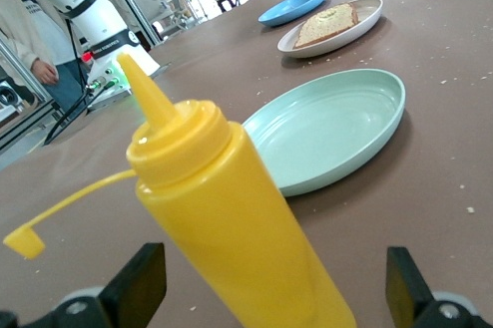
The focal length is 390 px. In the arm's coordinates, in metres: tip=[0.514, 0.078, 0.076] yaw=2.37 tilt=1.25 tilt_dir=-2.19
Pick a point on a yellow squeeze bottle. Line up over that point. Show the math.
Yellow squeeze bottle: pixel (206, 184)
Spot straight below the gripper: (279, 254)
Error right in the image ≈ -0.001 m
Error up in the image ≈ -0.012 m, ignoring height (the point only appears above the landing spot because of the viewpoint)
Image right, in the arm's axes = (cos(yaw), sin(yaw)) = (cos(2.37), sin(2.37)) = (-0.717, 0.697)
Image up, in the arm's axes = (-sin(yaw), cos(yaw)) = (-0.697, -0.717)
Move = error right * image right + error up * image up = -0.001 * (-0.717, 0.697) + (-0.012) * (-0.697, -0.717) = (0.009, 0.008) m
Target = tip + move = (0.514, 0.078) + (0.009, 0.008) = (0.523, 0.086) m
Length of the move = sqrt(0.009^2 + 0.008^2) = 0.012 m
Lined up to begin with (within 0.02 m)? 0.012 < 0.02, so yes
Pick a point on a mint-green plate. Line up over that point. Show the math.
Mint-green plate: pixel (320, 130)
Spot straight below the gripper: (279, 254)
Error right in the image ≈ -0.003 m
Error up in the image ≈ 0.236 m
Image right, in the arm's axes = (cos(yaw), sin(yaw)) = (cos(2.37), sin(2.37)) = (-0.717, 0.697)
Image up, in the arm's axes = (-sin(yaw), cos(yaw)) = (-0.697, -0.717)
Move = error right * image right + error up * image up = -0.003 * (-0.717, 0.697) + 0.236 * (-0.697, -0.717) = (-0.162, -0.171) m
Target = tip + move = (0.514, 0.078) + (-0.162, -0.171) = (0.352, -0.093) m
Length of the move = sqrt((-0.162)^2 + (-0.171)^2) = 0.236 m
Lined up to begin with (within 0.02 m)? 0.236 >= 0.02, so no
